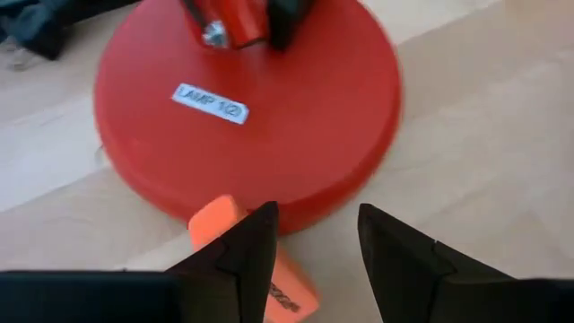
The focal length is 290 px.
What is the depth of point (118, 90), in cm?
12.7
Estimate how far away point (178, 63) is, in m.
0.13
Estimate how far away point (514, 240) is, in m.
0.14
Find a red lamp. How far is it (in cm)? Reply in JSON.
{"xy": [251, 99], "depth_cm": 12.6}
